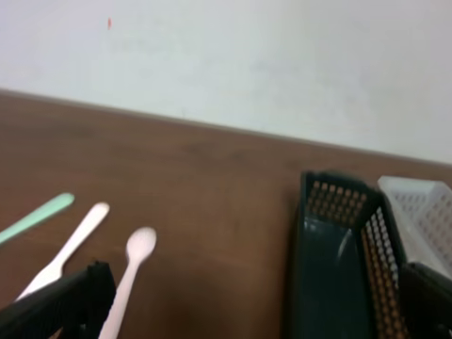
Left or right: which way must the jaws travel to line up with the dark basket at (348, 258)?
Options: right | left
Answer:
right
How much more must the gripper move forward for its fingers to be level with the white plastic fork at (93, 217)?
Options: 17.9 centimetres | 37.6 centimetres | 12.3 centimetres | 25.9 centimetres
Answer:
25.9 centimetres
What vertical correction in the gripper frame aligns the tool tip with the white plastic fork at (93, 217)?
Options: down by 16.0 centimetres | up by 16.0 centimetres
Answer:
down by 16.0 centimetres
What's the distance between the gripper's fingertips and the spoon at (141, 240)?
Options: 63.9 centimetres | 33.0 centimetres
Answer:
33.0 centimetres
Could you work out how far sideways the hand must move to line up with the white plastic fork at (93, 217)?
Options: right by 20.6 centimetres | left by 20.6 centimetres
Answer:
left by 20.6 centimetres
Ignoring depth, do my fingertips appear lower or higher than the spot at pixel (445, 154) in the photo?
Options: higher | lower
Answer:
lower
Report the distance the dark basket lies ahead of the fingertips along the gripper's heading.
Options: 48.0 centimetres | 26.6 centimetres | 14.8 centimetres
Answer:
26.6 centimetres
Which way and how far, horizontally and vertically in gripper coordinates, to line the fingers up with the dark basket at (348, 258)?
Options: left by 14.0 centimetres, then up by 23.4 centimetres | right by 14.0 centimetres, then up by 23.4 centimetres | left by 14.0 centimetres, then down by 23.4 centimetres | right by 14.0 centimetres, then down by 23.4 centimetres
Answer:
right by 14.0 centimetres, then down by 23.4 centimetres
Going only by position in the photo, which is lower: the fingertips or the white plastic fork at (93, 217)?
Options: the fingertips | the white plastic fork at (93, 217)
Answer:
the fingertips
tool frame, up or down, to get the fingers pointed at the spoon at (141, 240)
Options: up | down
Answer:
down
